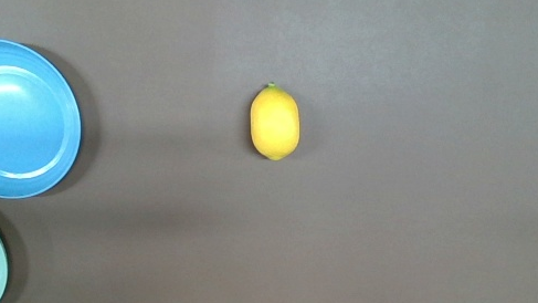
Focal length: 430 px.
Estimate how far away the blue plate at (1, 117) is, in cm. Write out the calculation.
Real span ≈ 19.7 cm
Edges: (1, 40), (1, 197)
Span in pixels = 197 - 40 = 157 px
Depth = focal length * real span / span in pixels = 430 * 19.7 / 157 = 54.0 cm
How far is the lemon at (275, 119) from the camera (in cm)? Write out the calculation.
Real span ≈ 9.0 cm
Edges: (275, 84), (275, 159)
Span in pixels = 159 - 84 = 75 px
Depth = focal length * real span / span in pixels = 430 * 9.0 / 75 = 51.6 cm
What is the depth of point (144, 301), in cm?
62.0
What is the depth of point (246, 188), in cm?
57.7
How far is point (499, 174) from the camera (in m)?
0.567
